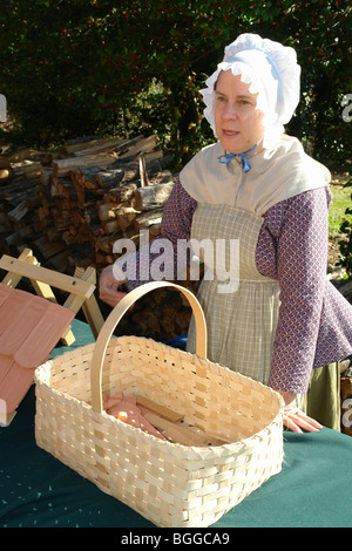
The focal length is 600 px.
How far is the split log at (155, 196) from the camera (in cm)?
402.0
